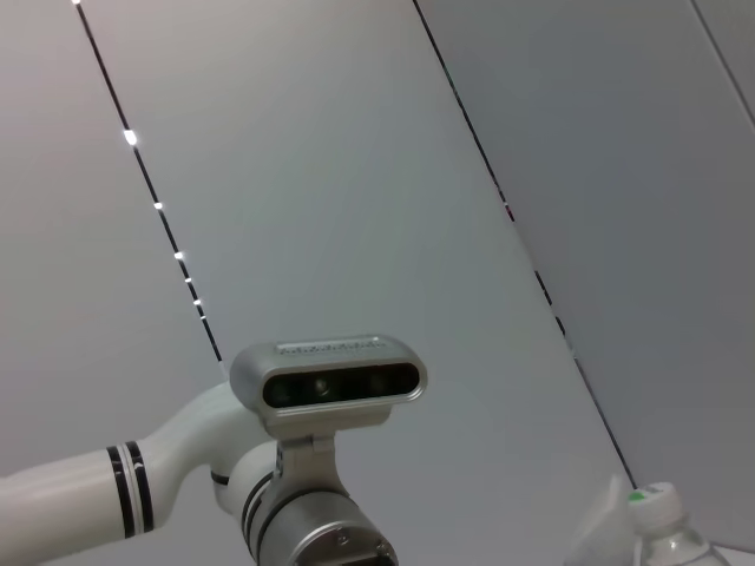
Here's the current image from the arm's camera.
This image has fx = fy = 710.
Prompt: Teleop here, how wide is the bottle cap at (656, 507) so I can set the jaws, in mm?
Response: Maybe 29 millimetres.

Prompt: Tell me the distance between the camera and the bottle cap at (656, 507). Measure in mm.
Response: Depth: 408 millimetres.

